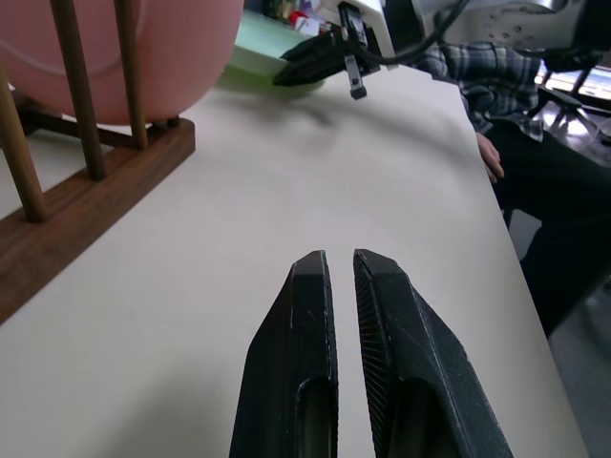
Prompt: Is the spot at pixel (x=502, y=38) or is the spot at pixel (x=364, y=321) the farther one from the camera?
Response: the spot at pixel (x=502, y=38)

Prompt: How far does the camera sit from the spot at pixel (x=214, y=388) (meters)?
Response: 0.131 m

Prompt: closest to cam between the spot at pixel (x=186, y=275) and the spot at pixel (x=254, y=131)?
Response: the spot at pixel (x=186, y=275)

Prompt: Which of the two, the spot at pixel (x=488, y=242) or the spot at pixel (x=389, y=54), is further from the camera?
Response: the spot at pixel (x=389, y=54)

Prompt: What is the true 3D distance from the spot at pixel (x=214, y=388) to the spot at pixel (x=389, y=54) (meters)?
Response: 0.293 m

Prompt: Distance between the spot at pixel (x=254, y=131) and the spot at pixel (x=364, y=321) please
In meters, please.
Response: 0.253 m

